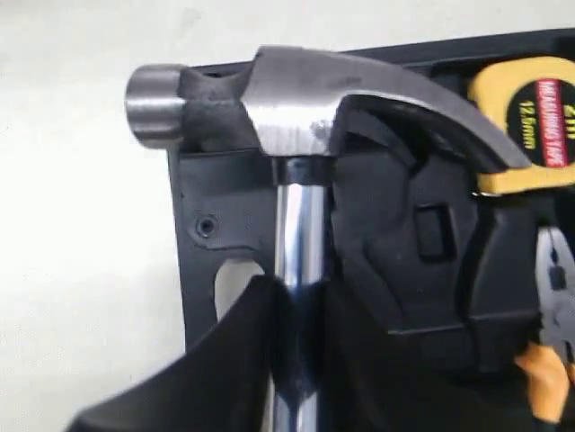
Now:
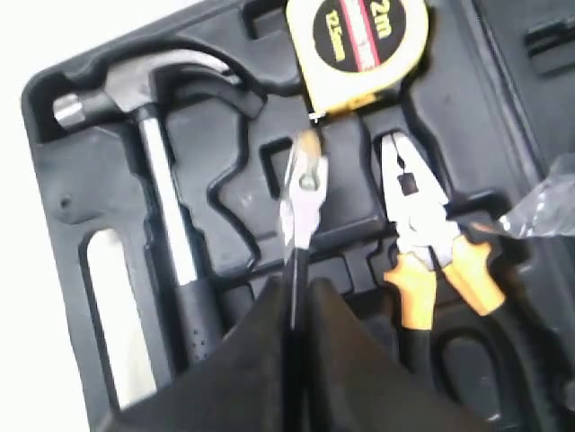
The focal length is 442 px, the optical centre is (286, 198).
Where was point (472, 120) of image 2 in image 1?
out of view
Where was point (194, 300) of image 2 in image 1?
hidden
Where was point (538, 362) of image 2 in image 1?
out of view
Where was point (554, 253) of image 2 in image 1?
out of view
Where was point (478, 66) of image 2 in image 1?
out of view
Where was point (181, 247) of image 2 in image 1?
hidden
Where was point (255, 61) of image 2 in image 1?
hidden
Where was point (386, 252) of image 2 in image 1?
[519, 337]
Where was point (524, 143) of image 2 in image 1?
out of view
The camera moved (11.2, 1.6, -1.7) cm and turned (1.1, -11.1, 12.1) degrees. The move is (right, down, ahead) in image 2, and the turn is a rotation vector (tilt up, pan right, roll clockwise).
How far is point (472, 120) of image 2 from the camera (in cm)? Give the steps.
In image 1: out of view, so can't triangulate
Depth ≈ 18.2 cm
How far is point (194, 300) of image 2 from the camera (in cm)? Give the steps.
In image 1: hidden, so can't triangulate
Depth ≈ 20.0 cm
